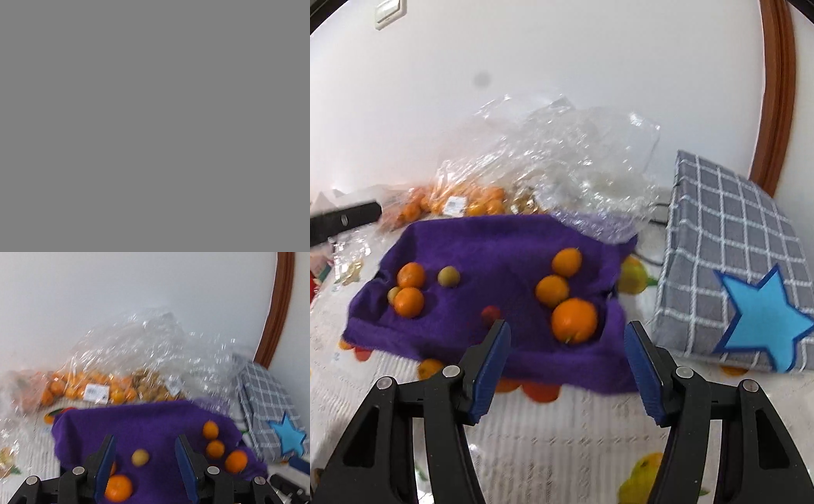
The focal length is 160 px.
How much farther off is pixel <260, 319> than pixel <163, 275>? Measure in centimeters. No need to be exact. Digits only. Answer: 16
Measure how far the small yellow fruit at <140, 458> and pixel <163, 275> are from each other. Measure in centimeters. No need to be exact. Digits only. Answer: 41
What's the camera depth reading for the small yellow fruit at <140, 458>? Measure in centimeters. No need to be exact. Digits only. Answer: 23
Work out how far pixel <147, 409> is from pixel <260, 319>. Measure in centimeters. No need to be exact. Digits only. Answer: 57
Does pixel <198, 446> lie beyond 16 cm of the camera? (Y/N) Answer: Y
